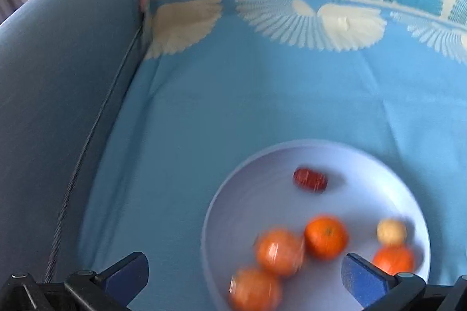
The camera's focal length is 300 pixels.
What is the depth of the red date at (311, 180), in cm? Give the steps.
Actual size ≈ 3.2 cm
Edges: (293, 174), (326, 185)
Size in the image = √((326 − 293)² + (185 − 174)²) = 35 px
Distance = focal length × actual size ÷ size in the image = 300 × 3.2 ÷ 35 = 27.4 cm
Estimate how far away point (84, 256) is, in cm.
23.5
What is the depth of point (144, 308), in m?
0.212
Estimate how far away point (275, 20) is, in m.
0.436
